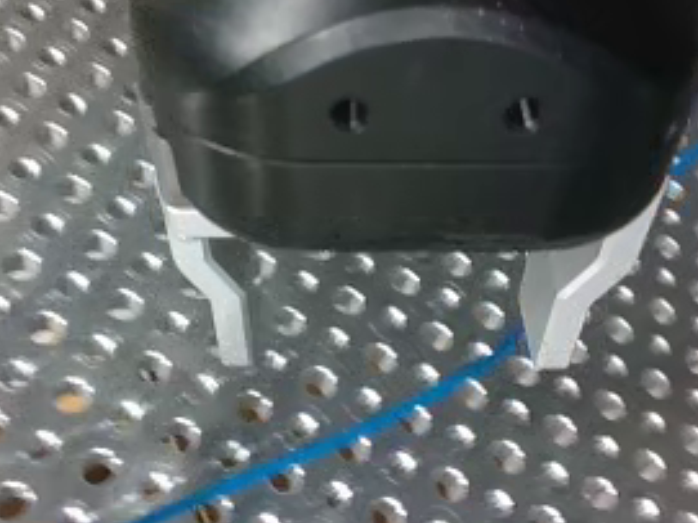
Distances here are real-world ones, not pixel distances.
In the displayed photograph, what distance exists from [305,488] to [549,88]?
13.9 centimetres

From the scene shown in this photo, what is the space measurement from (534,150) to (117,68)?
0.195 meters

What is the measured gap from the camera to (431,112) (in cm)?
8.3

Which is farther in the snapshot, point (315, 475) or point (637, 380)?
point (637, 380)

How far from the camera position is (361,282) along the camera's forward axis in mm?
232

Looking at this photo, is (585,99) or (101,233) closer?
(585,99)

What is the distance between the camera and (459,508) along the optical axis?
0.664 feet

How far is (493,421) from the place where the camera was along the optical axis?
0.219m

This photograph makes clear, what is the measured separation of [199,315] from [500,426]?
0.090 meters

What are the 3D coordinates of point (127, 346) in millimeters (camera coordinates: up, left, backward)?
(-22, 57, -201)

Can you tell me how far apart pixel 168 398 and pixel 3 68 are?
11.7 cm

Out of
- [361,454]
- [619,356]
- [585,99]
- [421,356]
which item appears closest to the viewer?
[585,99]

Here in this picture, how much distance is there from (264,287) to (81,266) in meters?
0.050

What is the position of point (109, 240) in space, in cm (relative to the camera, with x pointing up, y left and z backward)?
(0.6, 6.6, -21.7)

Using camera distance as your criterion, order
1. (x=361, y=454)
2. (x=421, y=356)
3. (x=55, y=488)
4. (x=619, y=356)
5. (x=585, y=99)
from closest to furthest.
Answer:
(x=585, y=99), (x=55, y=488), (x=361, y=454), (x=421, y=356), (x=619, y=356)

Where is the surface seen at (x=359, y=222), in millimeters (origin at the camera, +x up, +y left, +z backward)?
(5, -1, -96)

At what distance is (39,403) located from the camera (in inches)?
7.38

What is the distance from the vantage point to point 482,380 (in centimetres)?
22.5

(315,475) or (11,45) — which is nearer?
(315,475)

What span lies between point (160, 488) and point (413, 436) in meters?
0.068

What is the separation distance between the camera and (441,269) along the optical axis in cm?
24.3

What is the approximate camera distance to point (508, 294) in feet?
0.802

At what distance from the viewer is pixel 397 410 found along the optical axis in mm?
213
